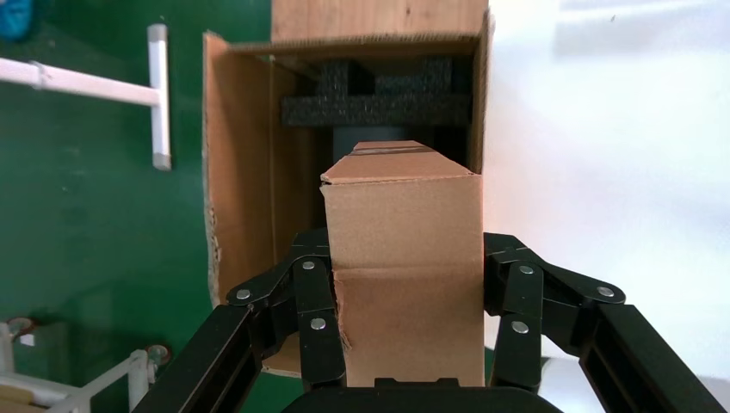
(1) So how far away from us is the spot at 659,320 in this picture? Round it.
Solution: 47 centimetres
